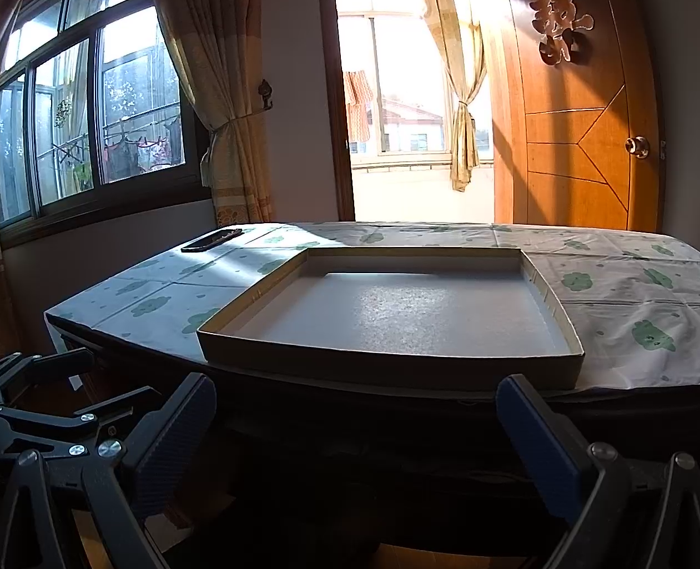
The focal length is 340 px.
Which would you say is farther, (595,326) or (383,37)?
(383,37)

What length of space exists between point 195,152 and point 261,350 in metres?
1.080

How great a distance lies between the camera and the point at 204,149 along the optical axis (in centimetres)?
105.4

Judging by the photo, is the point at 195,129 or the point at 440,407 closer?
the point at 440,407

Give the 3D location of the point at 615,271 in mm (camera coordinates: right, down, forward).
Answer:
(334, -14, 336)

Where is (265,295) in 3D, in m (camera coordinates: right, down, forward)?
(-0.088, 0.012, 0.351)

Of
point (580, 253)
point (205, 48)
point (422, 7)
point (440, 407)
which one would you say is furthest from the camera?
point (422, 7)

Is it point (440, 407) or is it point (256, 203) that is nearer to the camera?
point (440, 407)

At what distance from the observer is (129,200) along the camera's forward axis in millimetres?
1066

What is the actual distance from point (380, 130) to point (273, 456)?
8.329 ft

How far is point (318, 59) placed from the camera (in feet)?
3.312

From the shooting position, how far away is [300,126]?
109.0cm

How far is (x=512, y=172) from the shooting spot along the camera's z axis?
1.227m

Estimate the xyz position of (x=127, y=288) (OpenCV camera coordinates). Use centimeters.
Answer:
(-33.5, 0.8, 43.7)

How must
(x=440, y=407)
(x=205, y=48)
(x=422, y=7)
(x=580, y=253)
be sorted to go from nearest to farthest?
1. (x=440, y=407)
2. (x=580, y=253)
3. (x=205, y=48)
4. (x=422, y=7)

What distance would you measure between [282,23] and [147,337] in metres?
1.168

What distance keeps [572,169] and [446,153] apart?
1.744 m

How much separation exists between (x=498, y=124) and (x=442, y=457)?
57.03 inches

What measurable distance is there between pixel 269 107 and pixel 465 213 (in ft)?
6.463

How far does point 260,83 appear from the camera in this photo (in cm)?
99.7

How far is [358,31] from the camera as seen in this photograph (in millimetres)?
2038

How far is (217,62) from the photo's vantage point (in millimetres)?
887

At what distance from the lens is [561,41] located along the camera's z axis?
0.685m
